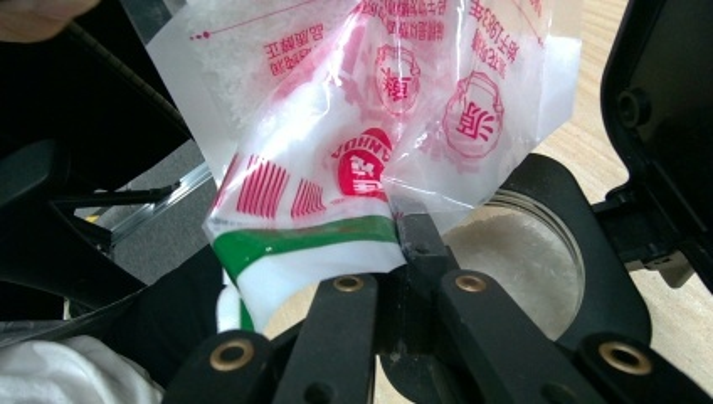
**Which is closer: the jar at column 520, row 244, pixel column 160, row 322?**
the jar at column 520, row 244

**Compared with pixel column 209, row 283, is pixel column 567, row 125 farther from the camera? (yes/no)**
no

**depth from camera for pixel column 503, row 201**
11.9 cm

